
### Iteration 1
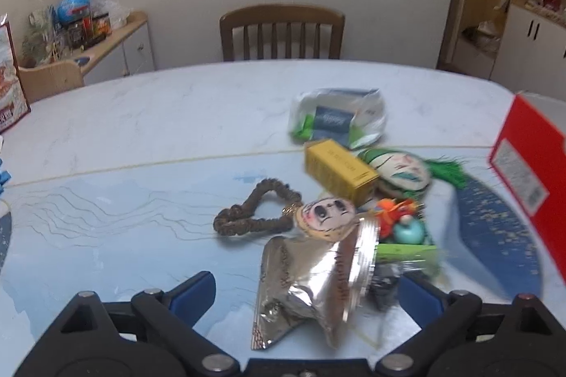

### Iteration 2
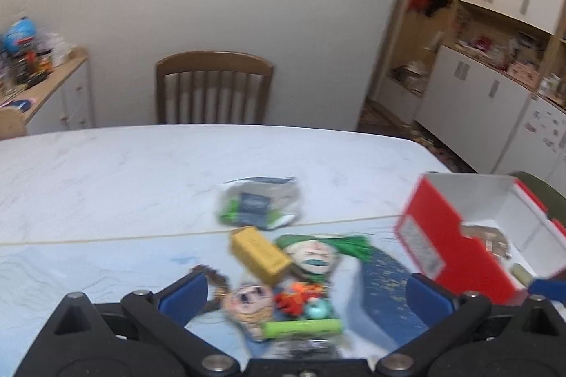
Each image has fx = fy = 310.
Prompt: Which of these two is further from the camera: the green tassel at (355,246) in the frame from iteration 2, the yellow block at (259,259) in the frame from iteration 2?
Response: green tassel

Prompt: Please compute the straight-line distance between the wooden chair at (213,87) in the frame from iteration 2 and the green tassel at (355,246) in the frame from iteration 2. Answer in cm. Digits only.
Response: 95.3

